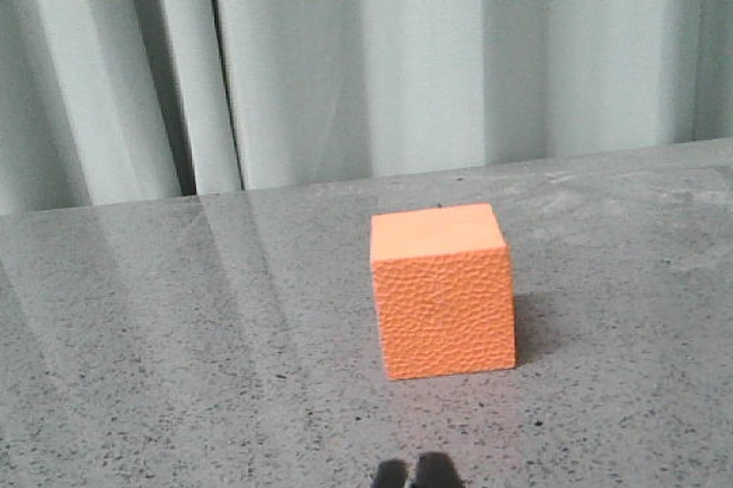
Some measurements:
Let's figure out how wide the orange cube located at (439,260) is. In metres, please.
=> 0.059 m
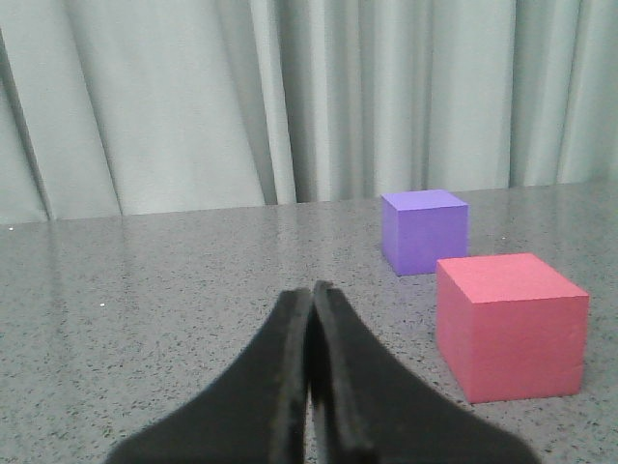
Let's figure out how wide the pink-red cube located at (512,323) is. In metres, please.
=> 0.084 m
